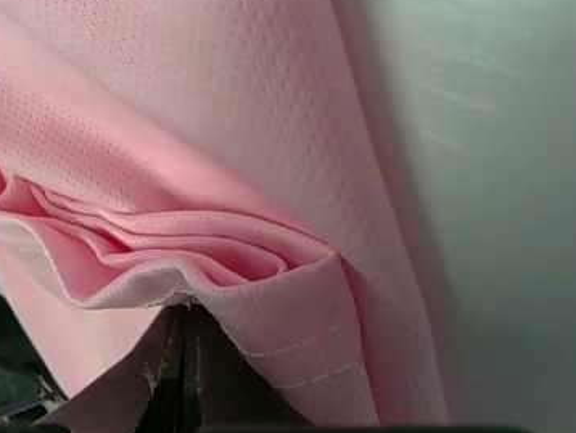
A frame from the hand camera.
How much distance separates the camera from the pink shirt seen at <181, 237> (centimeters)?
12.2 centimeters, roughly.

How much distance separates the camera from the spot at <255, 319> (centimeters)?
10.6 centimeters, roughly.

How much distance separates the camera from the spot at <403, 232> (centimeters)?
10.4 centimeters, roughly.

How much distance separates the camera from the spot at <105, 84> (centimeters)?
11.9 centimeters, roughly.

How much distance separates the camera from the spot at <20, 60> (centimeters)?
13.0 centimeters, roughly.

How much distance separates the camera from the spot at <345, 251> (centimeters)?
10.7 centimeters, roughly.

